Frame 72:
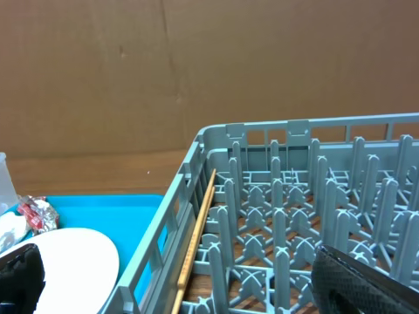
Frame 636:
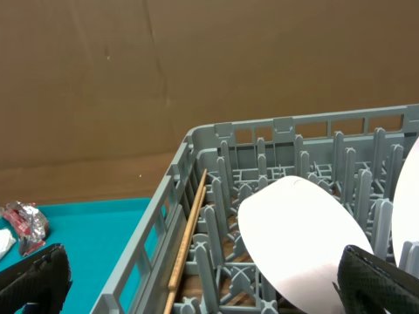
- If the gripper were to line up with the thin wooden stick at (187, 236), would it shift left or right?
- left
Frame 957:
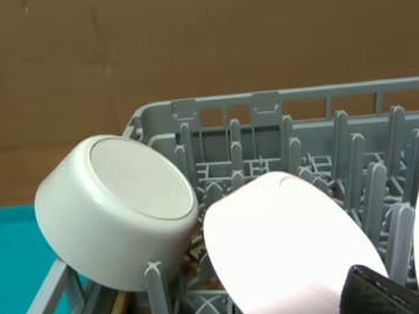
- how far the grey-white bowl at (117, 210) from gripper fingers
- 137 mm
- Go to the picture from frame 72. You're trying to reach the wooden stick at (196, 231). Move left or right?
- right
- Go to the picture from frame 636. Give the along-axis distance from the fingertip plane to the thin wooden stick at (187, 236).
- 191 mm
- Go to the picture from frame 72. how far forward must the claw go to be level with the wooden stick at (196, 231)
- 198 mm
